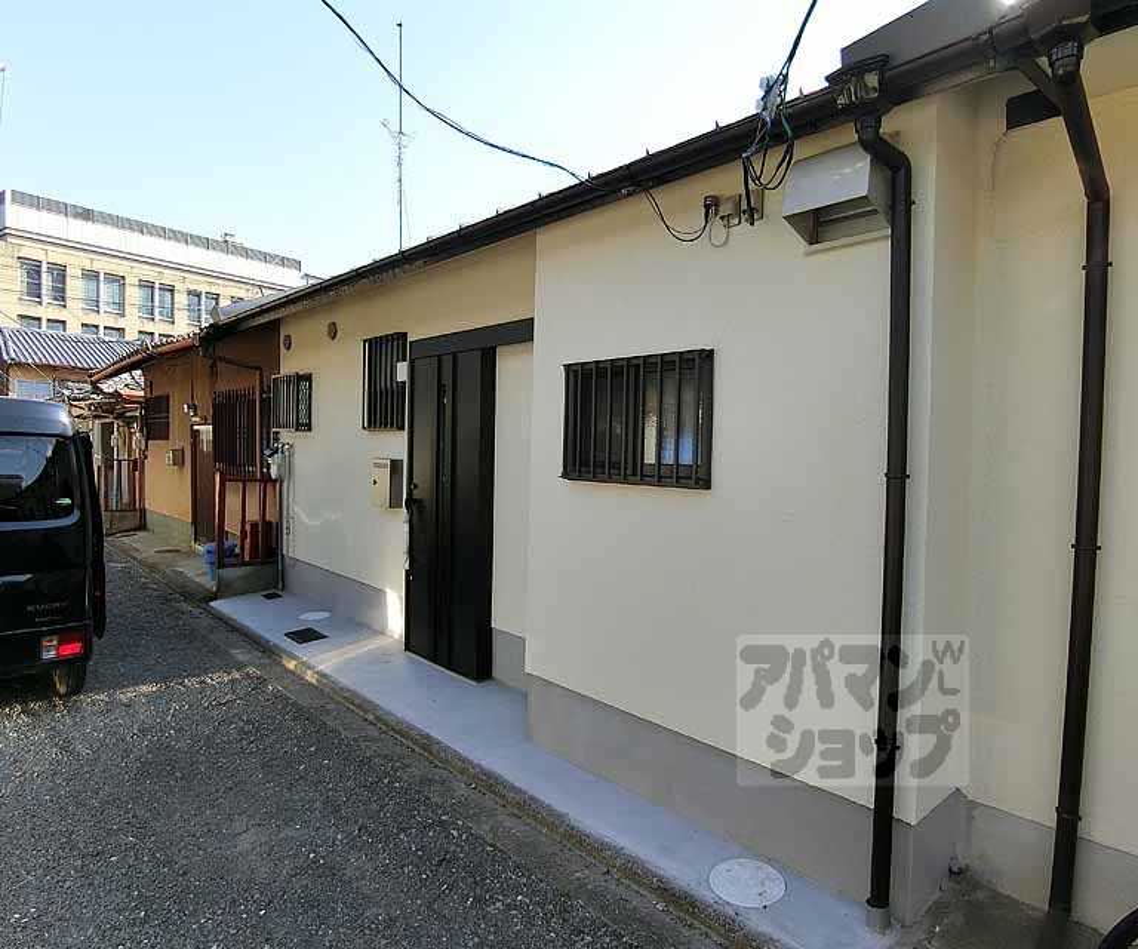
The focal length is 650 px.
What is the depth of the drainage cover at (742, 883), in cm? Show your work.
Endpoints: (708, 876), (786, 891)
Actual size ≈ 28.0 cm
Size in the image = √((786 - 708)² + (891 - 876)²) = 79 px
Distance from the camera = focal length · actual size / size in the image = 650 · 28.0 / 79 = 230.4 cm
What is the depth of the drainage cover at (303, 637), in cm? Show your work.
Endpoints: (284, 635), (327, 636)
Actual size ≈ 33.5 cm
Size in the image = √((327 - 284)² + (636 - 635)²) = 43 px
Distance from the camera = focal length · actual size / size in the image = 650 · 33.5 / 43 = 506.4 cm
